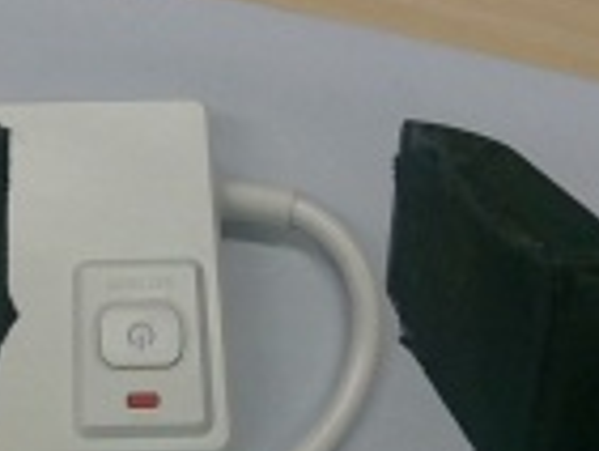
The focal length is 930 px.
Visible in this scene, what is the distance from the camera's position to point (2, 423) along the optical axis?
190 millimetres

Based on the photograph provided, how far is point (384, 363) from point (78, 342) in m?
0.077

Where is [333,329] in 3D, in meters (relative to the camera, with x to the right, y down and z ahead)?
(0.007, 0.025, 0.236)

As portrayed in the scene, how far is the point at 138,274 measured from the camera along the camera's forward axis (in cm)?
20.6

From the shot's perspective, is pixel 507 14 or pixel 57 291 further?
pixel 507 14

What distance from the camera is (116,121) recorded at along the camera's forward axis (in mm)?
221

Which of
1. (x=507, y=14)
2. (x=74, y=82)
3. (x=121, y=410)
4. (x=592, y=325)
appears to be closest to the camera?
(x=592, y=325)

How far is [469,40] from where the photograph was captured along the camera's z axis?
1.004 ft

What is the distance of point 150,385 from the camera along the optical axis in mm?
197

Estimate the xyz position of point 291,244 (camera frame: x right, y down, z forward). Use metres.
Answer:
(-0.003, 0.005, 0.243)

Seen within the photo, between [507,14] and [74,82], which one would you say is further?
[507,14]

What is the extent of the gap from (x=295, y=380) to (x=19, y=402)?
69 millimetres

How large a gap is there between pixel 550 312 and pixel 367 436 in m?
0.158

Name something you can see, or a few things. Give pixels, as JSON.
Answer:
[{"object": "cord", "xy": [358, 308]}]

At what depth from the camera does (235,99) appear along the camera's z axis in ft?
0.843

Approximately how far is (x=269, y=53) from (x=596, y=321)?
0.199 m

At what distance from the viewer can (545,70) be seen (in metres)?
0.277

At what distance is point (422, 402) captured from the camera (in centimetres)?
23.4
